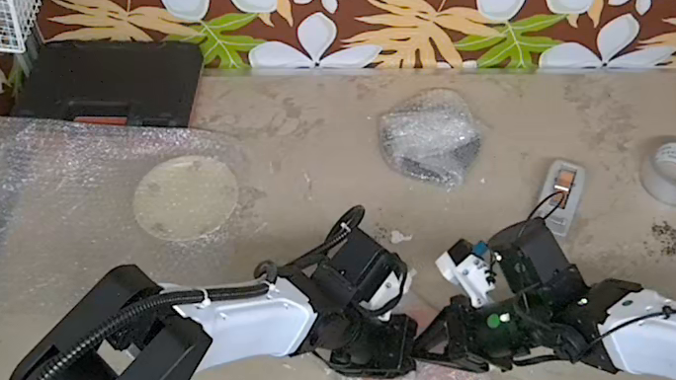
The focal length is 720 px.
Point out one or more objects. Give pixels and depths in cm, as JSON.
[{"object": "black plastic case", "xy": [130, 82], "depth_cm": 121.0}]
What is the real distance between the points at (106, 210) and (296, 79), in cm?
38.1
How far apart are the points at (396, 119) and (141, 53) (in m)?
0.444
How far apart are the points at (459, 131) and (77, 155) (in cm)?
57.4
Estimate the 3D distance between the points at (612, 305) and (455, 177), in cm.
43.2
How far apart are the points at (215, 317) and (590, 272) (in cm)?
62.7
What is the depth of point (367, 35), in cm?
121.7
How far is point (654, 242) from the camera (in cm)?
102.5
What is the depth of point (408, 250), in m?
1.012
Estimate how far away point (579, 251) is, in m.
1.013
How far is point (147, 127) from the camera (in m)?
1.088
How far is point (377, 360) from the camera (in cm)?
81.8
